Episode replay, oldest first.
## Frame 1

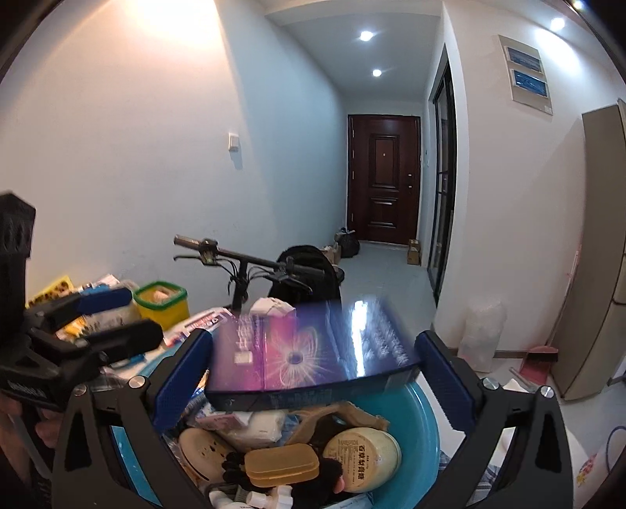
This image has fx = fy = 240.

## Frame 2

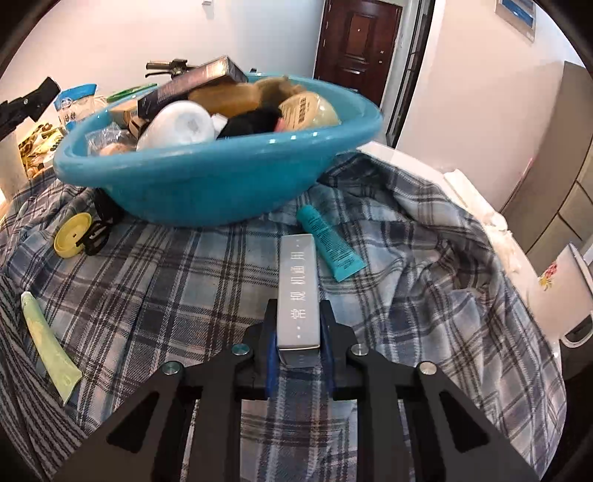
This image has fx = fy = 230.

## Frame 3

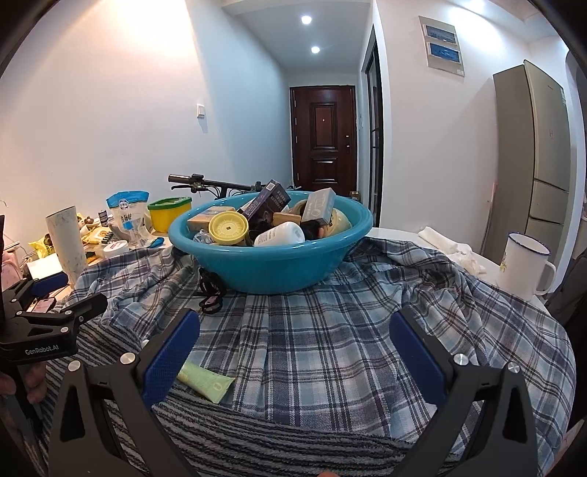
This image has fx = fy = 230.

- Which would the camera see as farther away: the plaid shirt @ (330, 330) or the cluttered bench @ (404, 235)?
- The cluttered bench
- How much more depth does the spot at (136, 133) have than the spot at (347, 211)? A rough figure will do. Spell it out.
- Thirty-six centimetres
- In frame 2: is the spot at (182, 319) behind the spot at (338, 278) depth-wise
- No
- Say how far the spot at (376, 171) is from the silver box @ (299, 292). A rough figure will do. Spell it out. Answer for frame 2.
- Seventeen centimetres
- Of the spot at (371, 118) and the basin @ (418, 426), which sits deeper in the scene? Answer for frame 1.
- The spot at (371, 118)
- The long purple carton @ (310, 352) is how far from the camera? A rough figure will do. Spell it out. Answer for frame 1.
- Ten centimetres
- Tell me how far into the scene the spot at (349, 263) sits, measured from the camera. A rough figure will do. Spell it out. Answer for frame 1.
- Three hundred ten centimetres
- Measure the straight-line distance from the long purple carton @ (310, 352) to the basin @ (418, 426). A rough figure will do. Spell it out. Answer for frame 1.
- Eighteen centimetres
